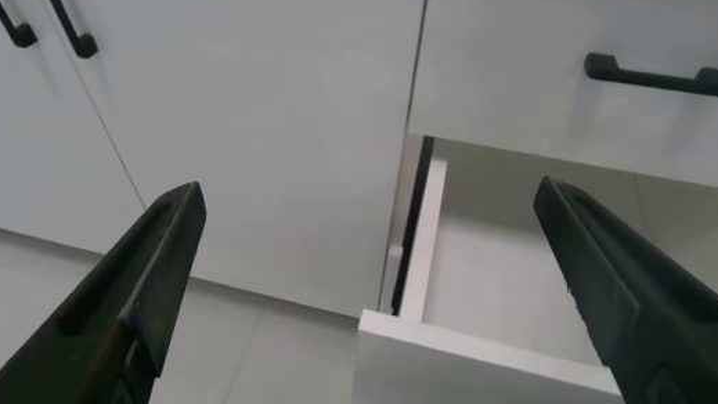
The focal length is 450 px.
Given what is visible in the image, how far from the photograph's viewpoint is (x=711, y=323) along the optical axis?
3.15 inches

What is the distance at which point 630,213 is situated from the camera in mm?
617

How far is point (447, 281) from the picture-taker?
20.69 inches

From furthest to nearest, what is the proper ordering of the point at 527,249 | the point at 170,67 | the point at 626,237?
the point at 527,249
the point at 170,67
the point at 626,237

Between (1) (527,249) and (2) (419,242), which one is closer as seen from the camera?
(2) (419,242)

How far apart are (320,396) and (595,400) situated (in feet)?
1.75

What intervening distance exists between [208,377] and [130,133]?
0.46m

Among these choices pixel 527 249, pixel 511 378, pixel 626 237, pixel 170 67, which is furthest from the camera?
pixel 527 249

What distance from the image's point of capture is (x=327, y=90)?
0.41 meters

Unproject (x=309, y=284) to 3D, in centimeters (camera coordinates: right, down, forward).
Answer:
(-7.6, 12.2, 65.4)

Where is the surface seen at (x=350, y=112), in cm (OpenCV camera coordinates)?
(-0.9, -8.3, 41.8)

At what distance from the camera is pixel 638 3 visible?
307 mm

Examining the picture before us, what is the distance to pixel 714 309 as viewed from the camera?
3.20 inches

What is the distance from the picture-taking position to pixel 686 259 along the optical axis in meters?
0.50

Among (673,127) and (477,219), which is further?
(477,219)

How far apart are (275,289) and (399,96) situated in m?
0.41

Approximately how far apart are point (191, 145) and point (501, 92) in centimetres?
33.0

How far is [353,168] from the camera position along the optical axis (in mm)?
469

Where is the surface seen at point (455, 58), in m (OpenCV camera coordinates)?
(0.075, -0.113, 0.360)

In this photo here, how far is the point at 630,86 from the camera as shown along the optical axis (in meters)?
0.35

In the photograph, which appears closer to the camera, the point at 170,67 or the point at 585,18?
the point at 585,18

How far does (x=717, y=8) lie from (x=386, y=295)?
46.4cm

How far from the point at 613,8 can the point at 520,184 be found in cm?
35.0
